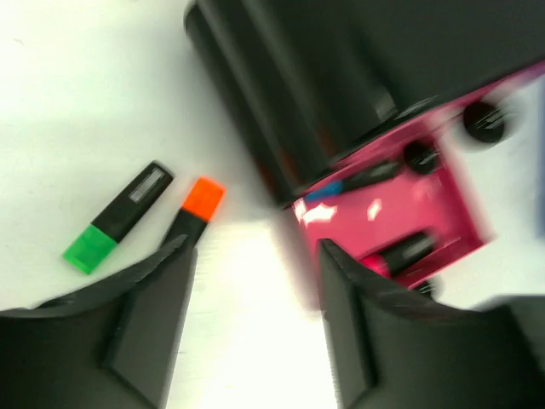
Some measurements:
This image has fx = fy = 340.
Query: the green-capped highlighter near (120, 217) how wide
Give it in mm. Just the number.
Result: 26
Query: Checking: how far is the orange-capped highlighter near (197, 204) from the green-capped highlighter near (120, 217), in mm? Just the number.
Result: 62
